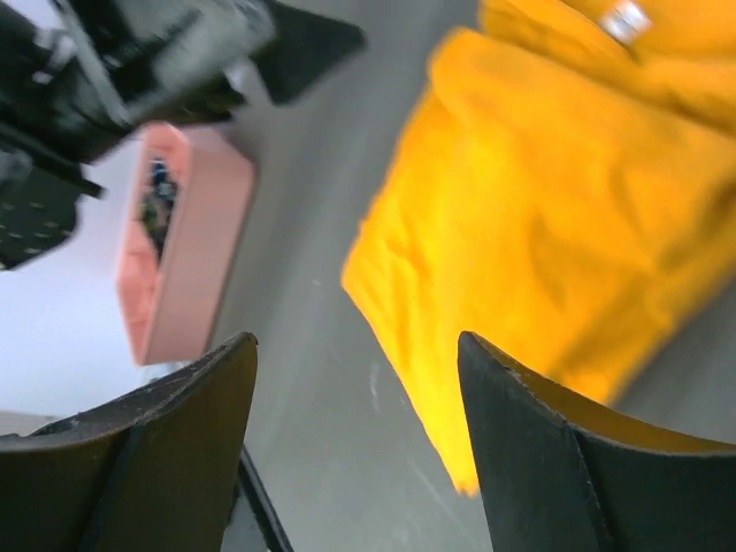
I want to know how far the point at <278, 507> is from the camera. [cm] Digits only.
44.6
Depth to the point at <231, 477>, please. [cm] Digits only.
11.8
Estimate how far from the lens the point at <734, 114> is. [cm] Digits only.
17.0
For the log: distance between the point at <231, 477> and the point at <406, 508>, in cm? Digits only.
23.2
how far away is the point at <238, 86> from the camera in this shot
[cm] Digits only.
59.6
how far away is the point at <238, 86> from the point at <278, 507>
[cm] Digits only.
51.4
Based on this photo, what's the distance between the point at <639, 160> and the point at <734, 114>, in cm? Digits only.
4.5
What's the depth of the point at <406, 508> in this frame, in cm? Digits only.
31.4
